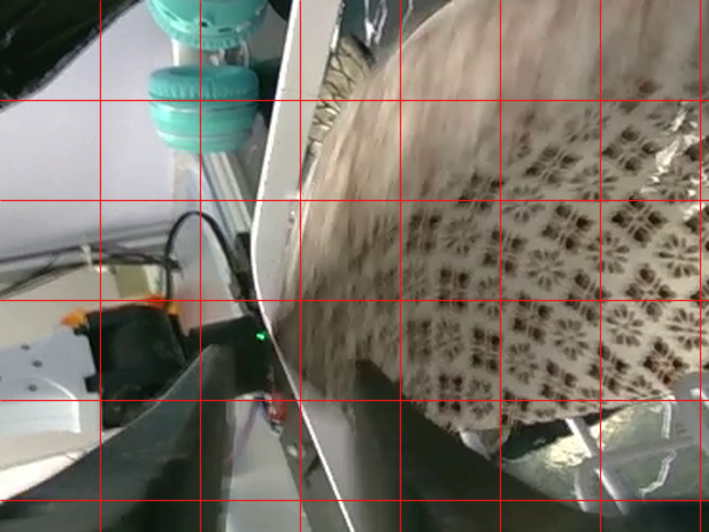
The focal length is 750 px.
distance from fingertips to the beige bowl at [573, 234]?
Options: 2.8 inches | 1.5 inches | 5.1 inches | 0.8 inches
2.8 inches
